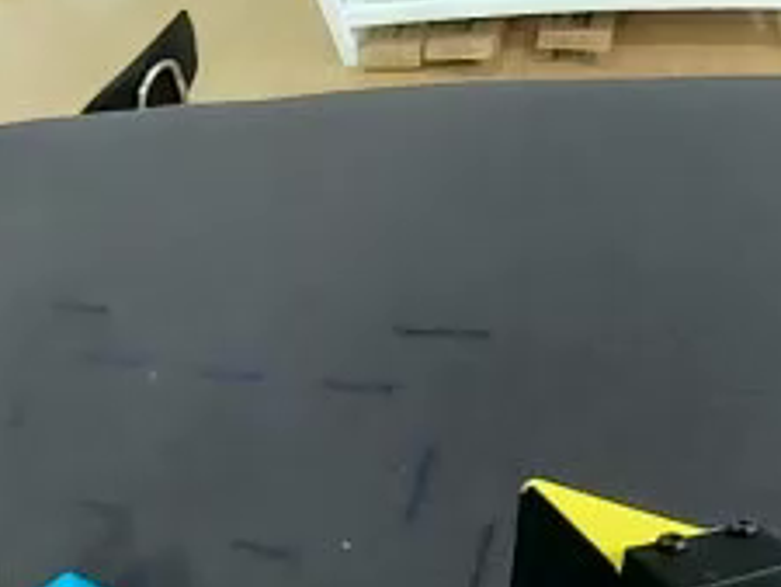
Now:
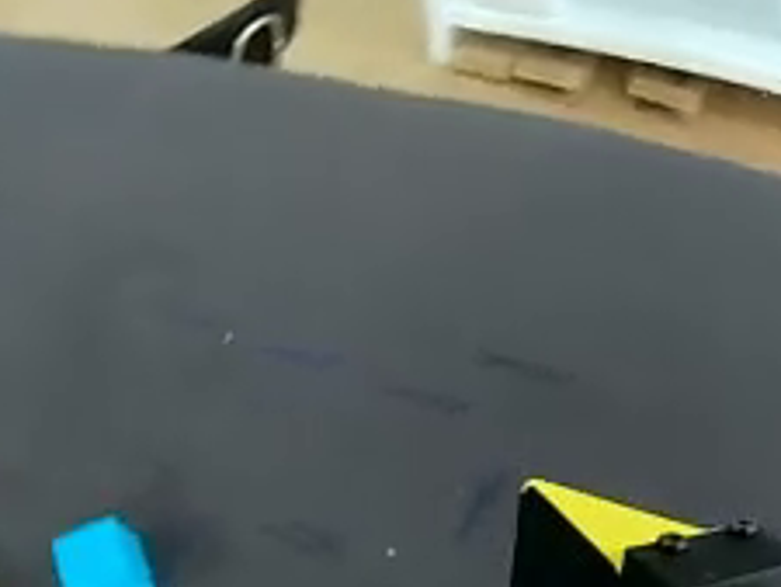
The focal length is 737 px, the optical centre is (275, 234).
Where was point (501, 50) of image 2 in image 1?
[407, 38]
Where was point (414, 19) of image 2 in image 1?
[318, 30]
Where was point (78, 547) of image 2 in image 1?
out of view
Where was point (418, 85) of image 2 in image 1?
[320, 88]
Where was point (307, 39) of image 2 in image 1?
[212, 74]
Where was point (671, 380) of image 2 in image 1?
[600, 307]
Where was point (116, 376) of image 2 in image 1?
[59, 435]
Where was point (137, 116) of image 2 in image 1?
[40, 183]
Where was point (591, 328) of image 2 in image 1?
[508, 276]
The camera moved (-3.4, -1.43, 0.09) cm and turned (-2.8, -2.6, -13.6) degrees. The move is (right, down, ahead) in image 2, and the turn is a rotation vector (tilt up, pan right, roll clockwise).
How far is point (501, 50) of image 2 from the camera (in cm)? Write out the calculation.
Match in image 1: (407, 38)
Lens distortion: too large to triangulate
Depth: about 175.8 cm
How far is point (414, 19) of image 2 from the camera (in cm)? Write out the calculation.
Match in image 1: (318, 30)
Lens distortion: too large to triangulate
Depth: about 206.9 cm
